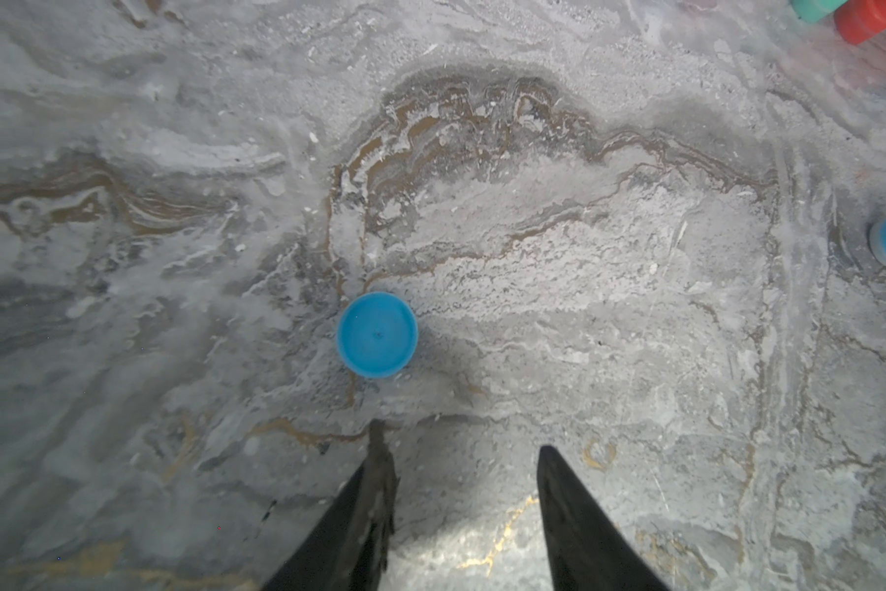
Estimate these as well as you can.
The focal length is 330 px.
- How far does the arm still need to advance before the fingertips are even with the loose blue cap in centimetres? No need to be exact. Return JSON.
- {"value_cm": 3}
- Please report the up or down distance, in the wrist camera image, between the gripper's pointing line and the loose blue cap. Give it in centimetres. No need to be exact. Return JSON. Positive means up.
- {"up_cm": 2}
- Left or right: which way must the jaws travel to line up with the loose blue cap? Return JSON.
- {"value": "left"}
